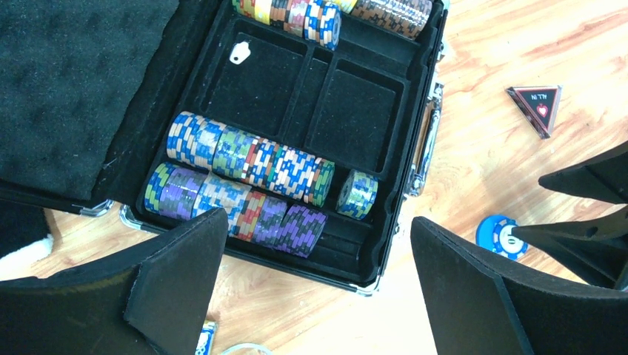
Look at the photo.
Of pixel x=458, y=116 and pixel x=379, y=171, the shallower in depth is pixel x=379, y=171.
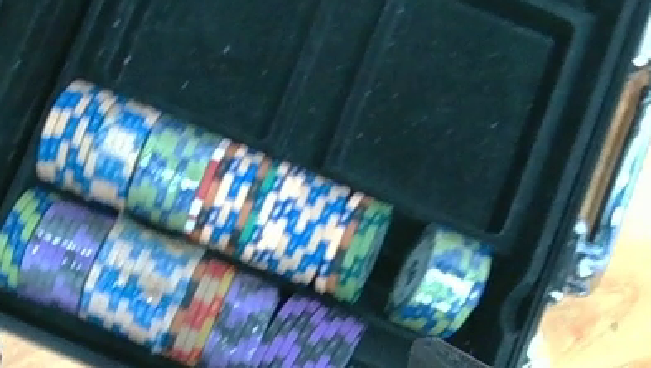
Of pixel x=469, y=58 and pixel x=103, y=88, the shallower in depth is pixel x=103, y=88.
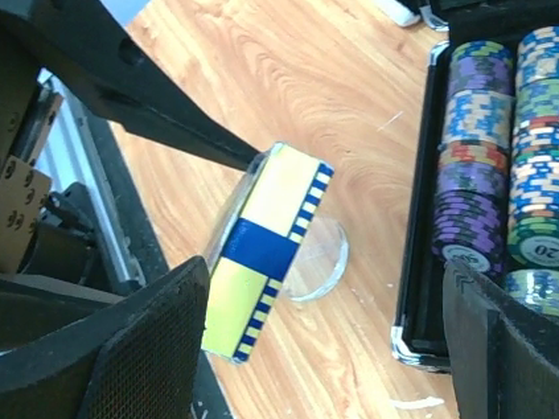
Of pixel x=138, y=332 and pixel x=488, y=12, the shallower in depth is pixel x=138, y=332.
